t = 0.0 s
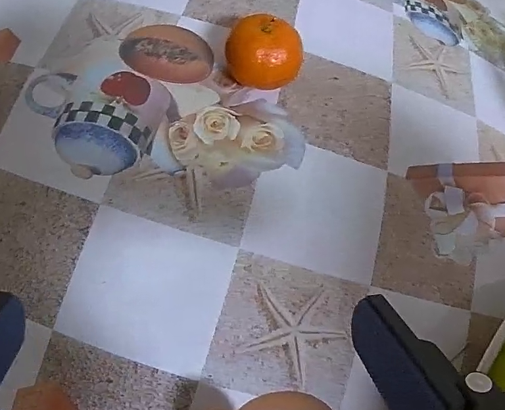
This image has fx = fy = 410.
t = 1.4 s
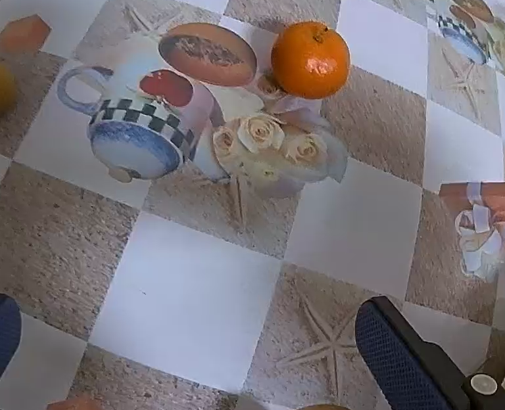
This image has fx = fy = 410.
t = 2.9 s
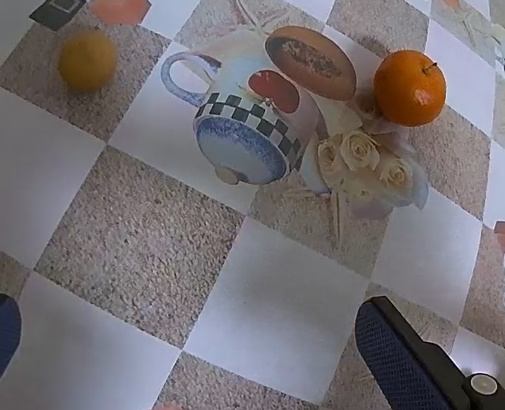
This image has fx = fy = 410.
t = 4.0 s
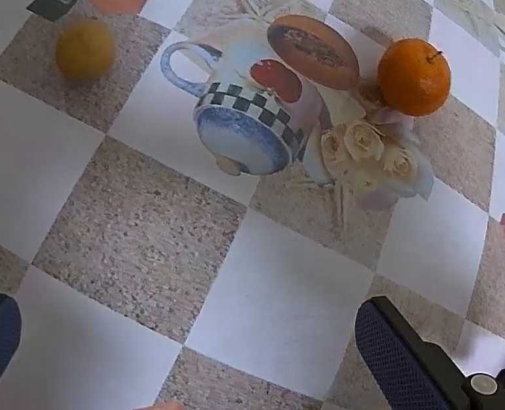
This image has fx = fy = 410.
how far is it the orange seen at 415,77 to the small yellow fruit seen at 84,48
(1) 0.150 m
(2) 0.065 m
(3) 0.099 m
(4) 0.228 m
(1)

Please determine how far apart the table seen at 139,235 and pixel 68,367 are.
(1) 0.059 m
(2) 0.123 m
(1)

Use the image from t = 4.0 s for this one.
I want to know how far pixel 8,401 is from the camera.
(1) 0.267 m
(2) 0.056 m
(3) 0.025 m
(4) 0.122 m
(4)

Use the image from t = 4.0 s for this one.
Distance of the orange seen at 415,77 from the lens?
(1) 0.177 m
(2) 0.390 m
(1)

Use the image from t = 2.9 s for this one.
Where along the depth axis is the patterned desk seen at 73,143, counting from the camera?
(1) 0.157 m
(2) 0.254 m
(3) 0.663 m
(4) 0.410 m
(1)

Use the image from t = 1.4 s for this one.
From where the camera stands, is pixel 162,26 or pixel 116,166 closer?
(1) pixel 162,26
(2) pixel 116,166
(2)

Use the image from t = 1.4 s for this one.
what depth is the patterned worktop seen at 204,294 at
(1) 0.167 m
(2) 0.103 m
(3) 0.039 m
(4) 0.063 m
(1)

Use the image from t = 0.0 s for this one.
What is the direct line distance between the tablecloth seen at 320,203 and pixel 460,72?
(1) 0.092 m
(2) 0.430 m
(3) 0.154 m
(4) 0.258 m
(3)

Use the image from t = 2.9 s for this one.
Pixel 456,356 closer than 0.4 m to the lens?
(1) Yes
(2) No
(1)

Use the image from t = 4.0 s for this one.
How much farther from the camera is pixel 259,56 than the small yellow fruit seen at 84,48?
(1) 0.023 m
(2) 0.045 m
(2)

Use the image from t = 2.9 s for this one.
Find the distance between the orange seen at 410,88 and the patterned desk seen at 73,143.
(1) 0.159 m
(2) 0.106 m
(1)

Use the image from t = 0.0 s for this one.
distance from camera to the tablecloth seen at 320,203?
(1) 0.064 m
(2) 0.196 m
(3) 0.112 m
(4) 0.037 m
(2)

